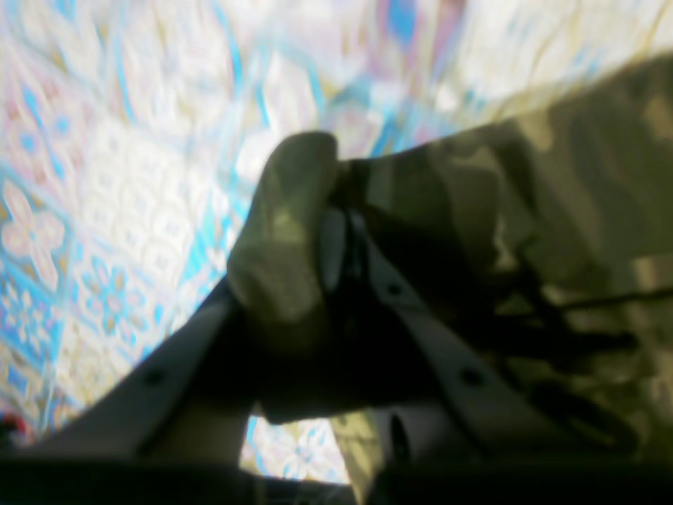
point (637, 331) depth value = 14.8 cm
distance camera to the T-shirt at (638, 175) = 13.6 cm
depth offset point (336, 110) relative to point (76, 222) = -8.3 cm
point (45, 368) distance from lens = 33.9 cm
